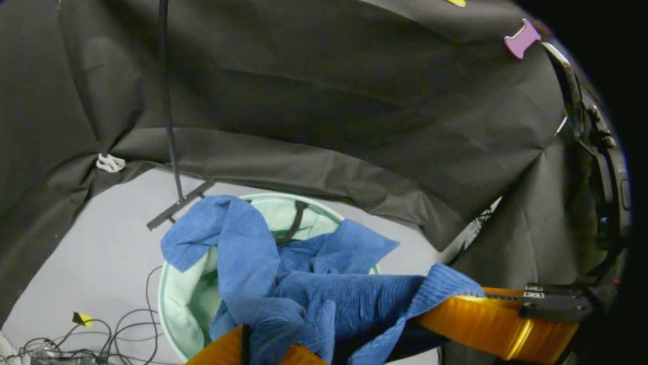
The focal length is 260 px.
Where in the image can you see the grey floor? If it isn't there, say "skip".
(102, 247)

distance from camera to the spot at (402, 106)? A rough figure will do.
68 cm

